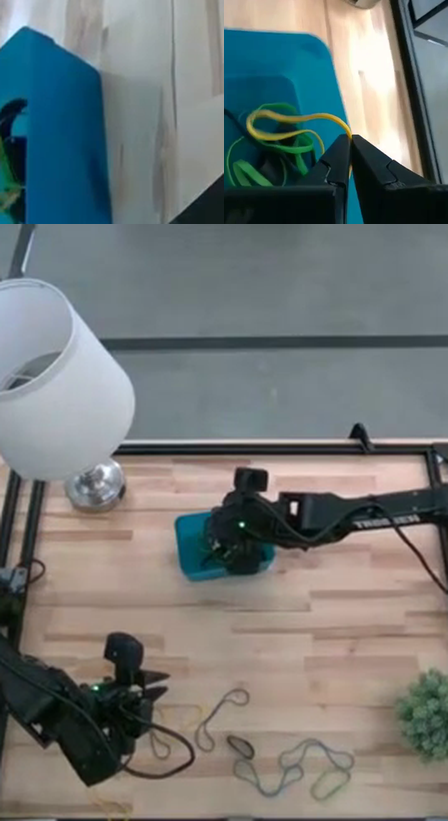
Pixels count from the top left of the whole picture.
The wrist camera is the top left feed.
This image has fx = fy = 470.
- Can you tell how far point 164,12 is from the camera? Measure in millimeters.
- About 368 mm.
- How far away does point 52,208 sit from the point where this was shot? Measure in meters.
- The depth is 0.309 m.
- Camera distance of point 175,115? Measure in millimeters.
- I'd say 322 mm.
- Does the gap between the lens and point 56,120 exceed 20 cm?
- Yes.
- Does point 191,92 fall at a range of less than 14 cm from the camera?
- No.
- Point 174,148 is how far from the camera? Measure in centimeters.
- Looks like 31.3 cm.
